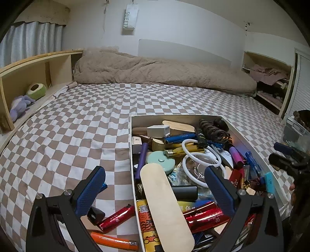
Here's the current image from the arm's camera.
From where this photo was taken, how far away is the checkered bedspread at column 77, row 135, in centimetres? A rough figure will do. 34
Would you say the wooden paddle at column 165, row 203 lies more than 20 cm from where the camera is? nope
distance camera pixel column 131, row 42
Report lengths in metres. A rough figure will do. 0.93
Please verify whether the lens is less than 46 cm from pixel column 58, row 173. yep
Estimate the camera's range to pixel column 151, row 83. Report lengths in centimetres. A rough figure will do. 91
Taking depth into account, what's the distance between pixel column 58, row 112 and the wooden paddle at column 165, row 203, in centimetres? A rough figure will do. 59
